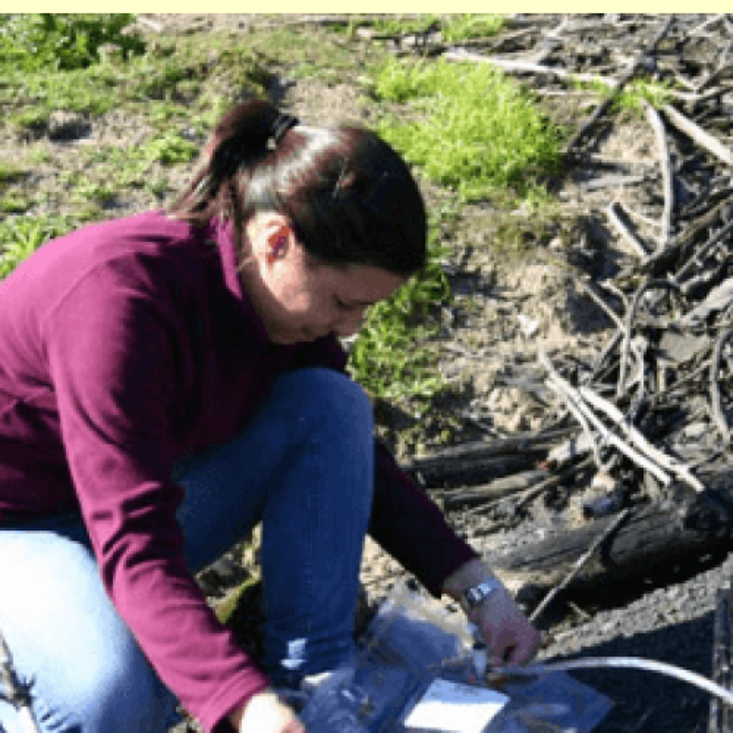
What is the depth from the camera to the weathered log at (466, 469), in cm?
355.7
